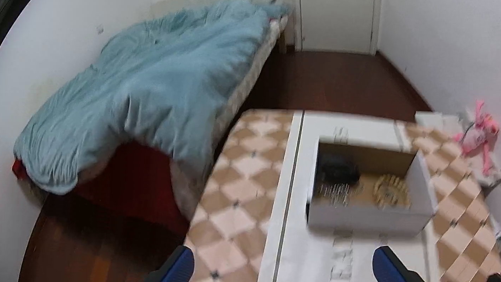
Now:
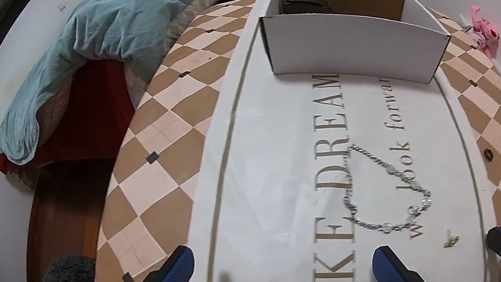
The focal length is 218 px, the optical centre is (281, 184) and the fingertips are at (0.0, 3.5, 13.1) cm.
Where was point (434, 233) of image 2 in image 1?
out of view
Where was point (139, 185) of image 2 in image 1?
out of view
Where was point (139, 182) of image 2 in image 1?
out of view
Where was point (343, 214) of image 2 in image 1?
out of view
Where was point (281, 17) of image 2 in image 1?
[322, 204]
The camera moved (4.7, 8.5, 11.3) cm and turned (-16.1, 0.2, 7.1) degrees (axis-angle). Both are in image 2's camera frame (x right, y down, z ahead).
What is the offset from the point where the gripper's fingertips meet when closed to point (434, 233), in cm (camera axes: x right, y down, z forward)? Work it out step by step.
Match in image 1: out of view, so can't triangulate
Depth by eye: about 13.4 cm
Right of the camera: about 11.7 cm
Down from the camera: about 3.8 cm
Offset = (right, down, depth) - fingertips = (11.7, 3.8, 13.4) - (0.0, 3.5, 13.1) = (11.7, 0.3, 0.3) cm
Would the fingertips close on that exact spot? no
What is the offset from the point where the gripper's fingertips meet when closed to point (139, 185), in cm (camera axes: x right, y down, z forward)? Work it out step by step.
Match in image 1: out of view, so can't triangulate
Depth by eye: about 18.2 cm
Right of the camera: about -14.1 cm
Down from the camera: about 0.1 cm
Offset = (right, down, depth) - fingertips = (-14.1, 0.1, 18.2) - (0.0, 3.5, 13.1) = (-14.1, -3.4, 5.1) cm
Would the fingertips close on that exact spot? no
